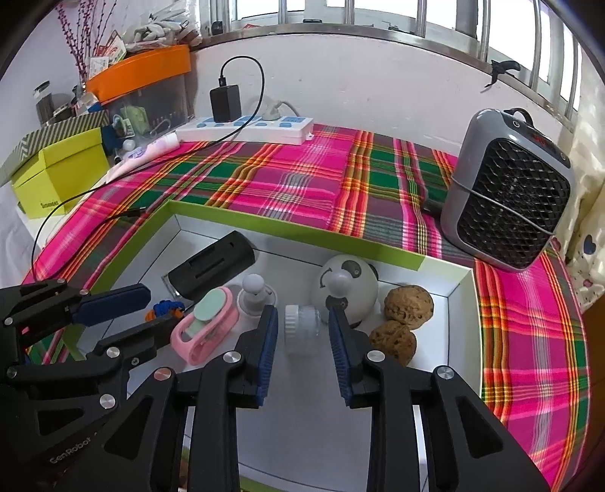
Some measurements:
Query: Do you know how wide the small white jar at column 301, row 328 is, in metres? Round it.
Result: Best guess: 0.02 m.
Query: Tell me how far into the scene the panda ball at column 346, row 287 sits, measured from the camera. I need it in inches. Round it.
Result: Estimated at 5 in.
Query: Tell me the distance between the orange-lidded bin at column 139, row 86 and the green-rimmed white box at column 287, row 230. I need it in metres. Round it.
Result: Roughly 0.46 m.
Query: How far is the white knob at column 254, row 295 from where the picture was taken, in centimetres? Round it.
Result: Close to 13 cm.
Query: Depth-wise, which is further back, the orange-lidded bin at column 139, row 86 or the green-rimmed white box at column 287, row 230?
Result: It's the orange-lidded bin.
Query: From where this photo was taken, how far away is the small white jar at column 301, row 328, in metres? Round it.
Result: 0.11 m from the camera.
